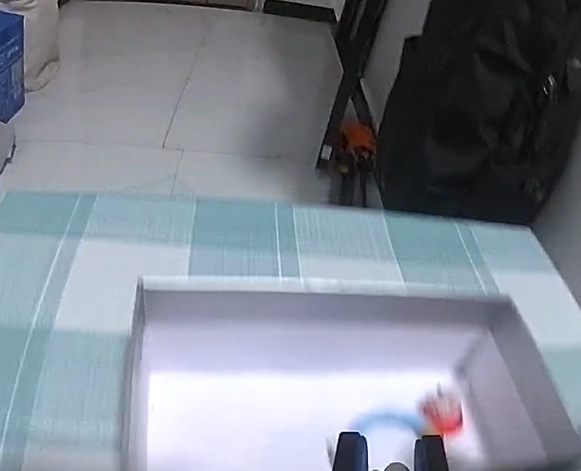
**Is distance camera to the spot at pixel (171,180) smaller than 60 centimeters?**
No

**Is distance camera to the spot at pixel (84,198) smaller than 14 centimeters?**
No

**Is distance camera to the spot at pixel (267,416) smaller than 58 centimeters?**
Yes

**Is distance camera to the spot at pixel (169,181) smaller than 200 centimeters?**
Yes

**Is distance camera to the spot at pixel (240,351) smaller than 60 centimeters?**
Yes

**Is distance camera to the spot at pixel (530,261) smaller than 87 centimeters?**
Yes

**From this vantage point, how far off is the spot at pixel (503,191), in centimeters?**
50.7

